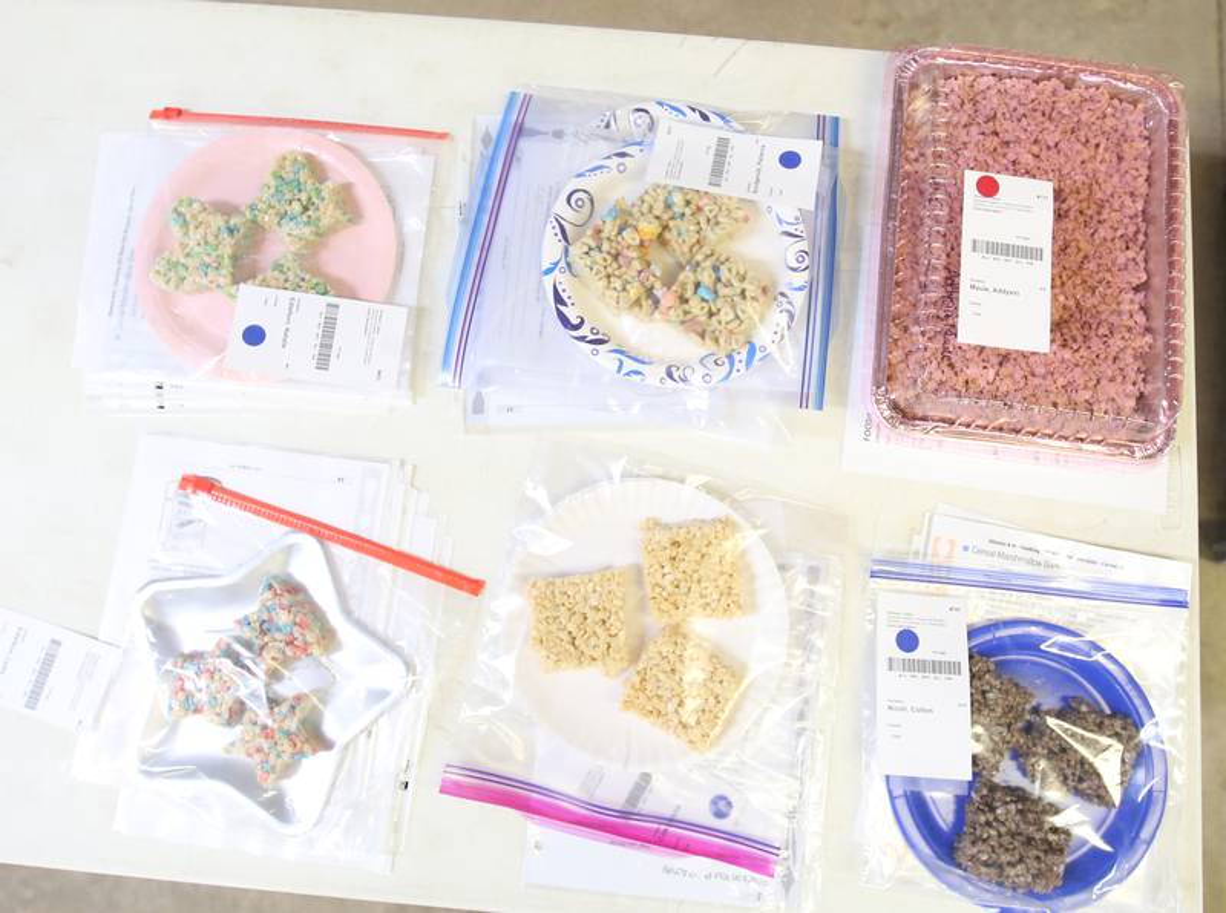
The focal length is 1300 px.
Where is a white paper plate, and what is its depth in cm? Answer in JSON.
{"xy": [619, 543], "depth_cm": 87.7}
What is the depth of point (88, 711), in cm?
87.3
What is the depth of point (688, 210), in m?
0.872
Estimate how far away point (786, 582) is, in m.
0.870
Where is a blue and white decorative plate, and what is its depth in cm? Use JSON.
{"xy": [661, 337], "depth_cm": 87.4}
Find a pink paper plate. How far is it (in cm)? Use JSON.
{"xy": [235, 190], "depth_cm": 91.8}
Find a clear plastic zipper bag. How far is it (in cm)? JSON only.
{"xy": [642, 264], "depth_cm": 87.1}
